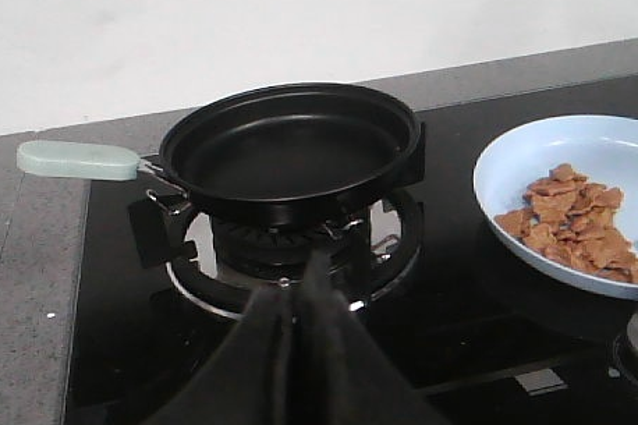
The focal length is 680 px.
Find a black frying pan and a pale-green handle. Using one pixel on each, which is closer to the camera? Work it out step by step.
Black frying pan: at (291, 145), depth ≈ 48.3 cm
Pale-green handle: at (78, 162), depth ≈ 37.0 cm
Comparison: 37.0 < 48.3
Answer: pale-green handle
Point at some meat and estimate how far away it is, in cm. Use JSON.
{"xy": [581, 226], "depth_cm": 43.7}
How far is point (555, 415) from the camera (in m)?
0.34
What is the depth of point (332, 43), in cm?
71.1
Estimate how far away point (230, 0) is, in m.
0.67
